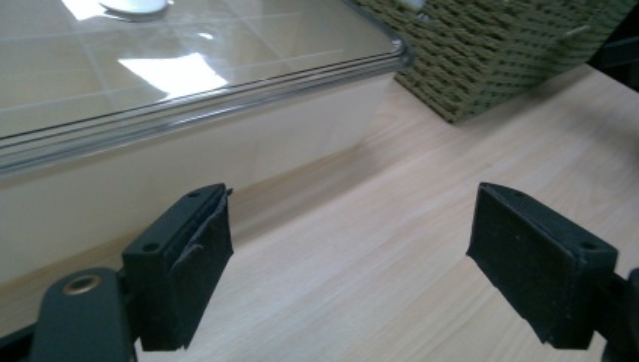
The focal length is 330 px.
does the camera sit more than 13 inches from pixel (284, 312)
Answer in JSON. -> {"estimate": false}
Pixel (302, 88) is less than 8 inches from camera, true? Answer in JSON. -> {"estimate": true}
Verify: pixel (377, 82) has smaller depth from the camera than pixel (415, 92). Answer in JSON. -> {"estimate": true}
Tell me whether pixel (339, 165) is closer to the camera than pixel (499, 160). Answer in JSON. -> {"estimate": true}
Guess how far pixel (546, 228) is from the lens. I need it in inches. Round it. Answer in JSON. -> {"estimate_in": 3}
